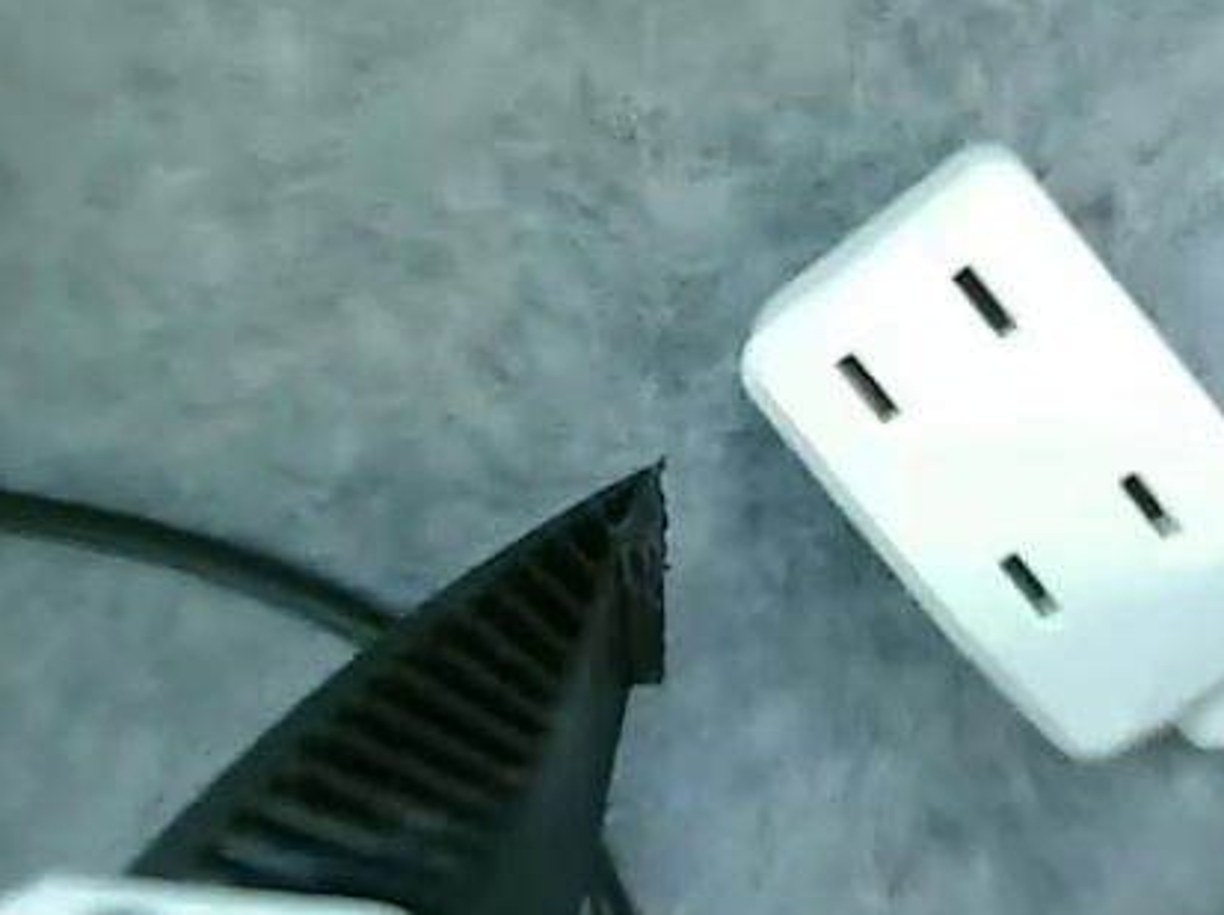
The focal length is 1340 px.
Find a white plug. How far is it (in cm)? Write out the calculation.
Position in the image: (958, 371)
Endpoints: (917, 594), (1187, 376)
Size in the image = √((1187 - 917)² + (594 - 376)²) = 347 px
Physical size ≈ 3.0 cm
Depth = focal length · physical size / size in the image = 1340 · 3.0 / 347 = 11.6 cm
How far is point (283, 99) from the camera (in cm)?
14.0
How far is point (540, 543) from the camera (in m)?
0.116
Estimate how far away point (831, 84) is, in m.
0.131
